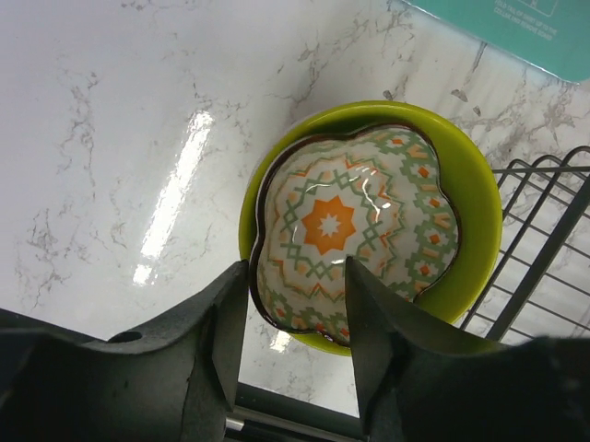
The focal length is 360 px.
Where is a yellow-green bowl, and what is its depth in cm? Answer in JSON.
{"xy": [467, 181], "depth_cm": 16.0}
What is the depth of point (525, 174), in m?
0.311
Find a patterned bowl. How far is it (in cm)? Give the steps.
Location: (359, 193)
Endpoints: (252, 253), (457, 219)
Span in pixels = √((457 − 252)² + (253 − 219)²) = 208 px
Real span ≈ 8.6 cm
Distance from the camera = focal length × real span ÷ span in pixels = 360 × 8.6 ÷ 208 = 14.9 cm
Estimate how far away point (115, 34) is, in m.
0.248
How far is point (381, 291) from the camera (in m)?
0.105
